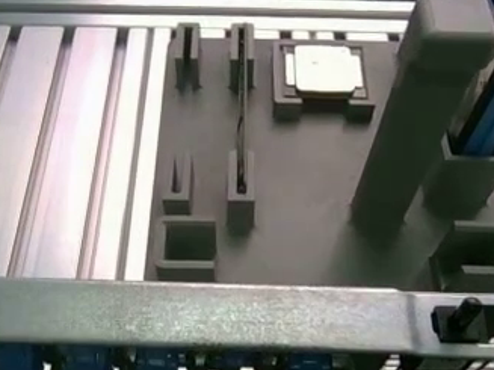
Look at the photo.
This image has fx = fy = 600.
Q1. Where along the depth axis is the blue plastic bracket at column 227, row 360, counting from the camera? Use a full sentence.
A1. The distance between the lens and the blue plastic bracket at column 227, row 360 is 16.9 centimetres.

